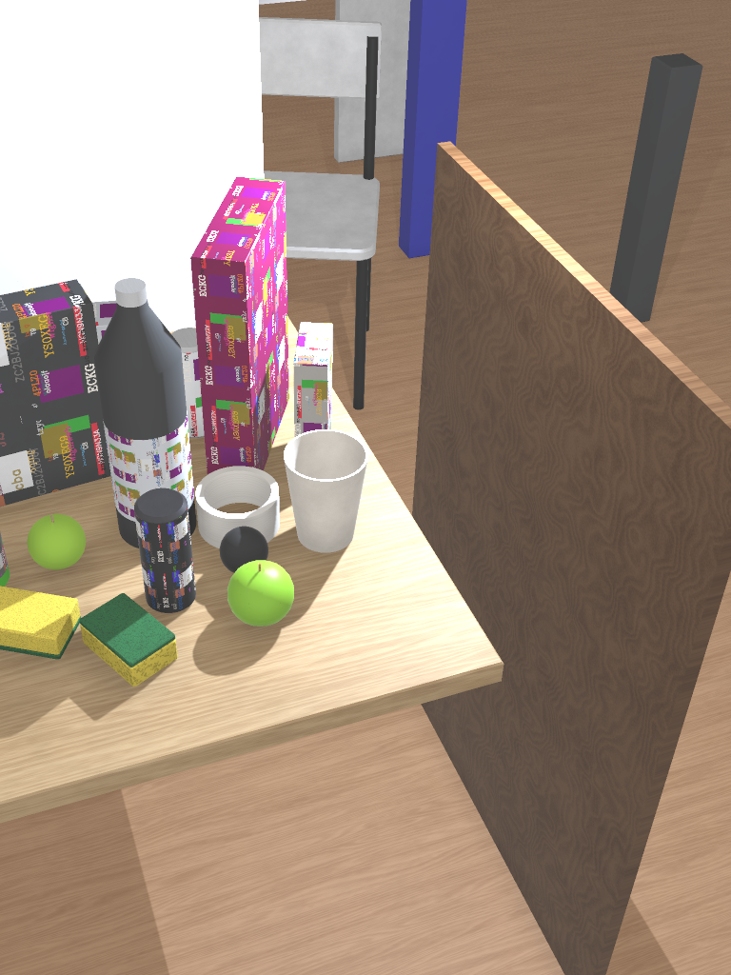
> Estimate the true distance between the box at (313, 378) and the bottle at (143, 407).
0.21 m.
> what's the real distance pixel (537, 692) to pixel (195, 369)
0.71 m.
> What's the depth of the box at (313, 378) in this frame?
1.31 m.
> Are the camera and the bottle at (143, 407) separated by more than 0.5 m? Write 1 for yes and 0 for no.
1
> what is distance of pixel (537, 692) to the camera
1.71 m.
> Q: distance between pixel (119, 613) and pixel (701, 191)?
3.43 m.
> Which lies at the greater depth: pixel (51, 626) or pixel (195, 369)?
Pixel (195, 369).
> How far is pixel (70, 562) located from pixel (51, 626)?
0.11 m.
